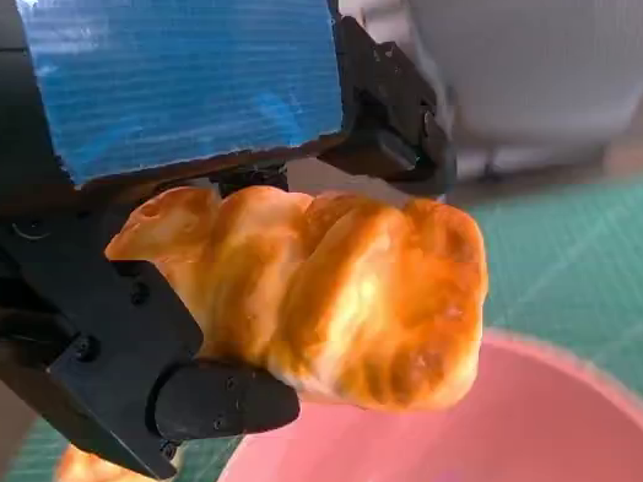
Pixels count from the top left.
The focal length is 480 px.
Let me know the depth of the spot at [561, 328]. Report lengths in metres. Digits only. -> 0.330
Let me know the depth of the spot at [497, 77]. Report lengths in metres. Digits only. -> 0.899
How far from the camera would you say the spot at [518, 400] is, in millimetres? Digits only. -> 229
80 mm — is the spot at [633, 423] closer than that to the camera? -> No
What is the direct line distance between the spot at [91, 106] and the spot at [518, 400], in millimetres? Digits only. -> 232
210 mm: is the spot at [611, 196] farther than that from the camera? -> Yes
